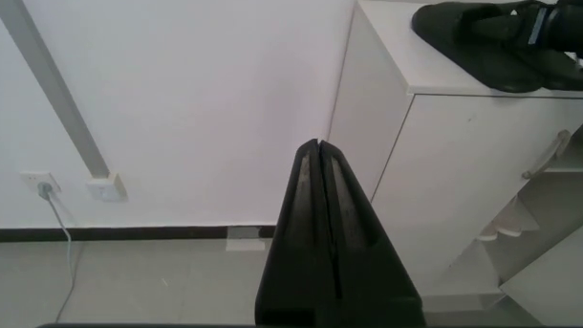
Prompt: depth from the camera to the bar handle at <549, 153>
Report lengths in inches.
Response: 18.5 in

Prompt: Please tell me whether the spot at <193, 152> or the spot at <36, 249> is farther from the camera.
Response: The spot at <36, 249>

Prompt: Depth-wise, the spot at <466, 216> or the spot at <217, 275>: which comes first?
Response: The spot at <466, 216>

